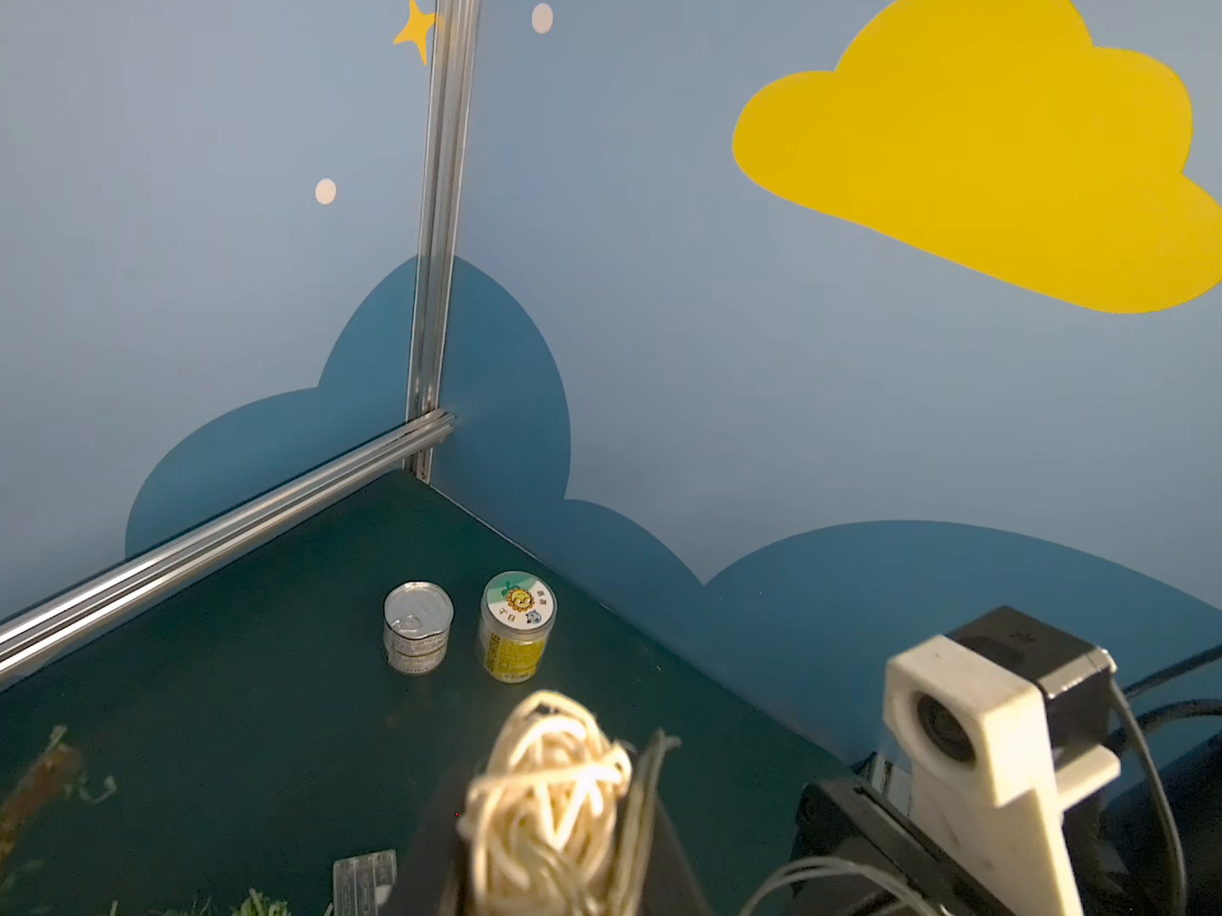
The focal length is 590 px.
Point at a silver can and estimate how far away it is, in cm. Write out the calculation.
Position in the image: (417, 606)
Opposite edges: (384, 625), (449, 630)
Size in the image = √((449 − 384)² + (630 − 625)²) = 65 px
True size ≈ 6.7 cm
Depth = focal length × true size / size in the image = 590 × 6.7 / 65 = 60.8 cm
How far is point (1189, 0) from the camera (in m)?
0.362
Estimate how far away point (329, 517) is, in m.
0.779
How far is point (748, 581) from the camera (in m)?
0.692
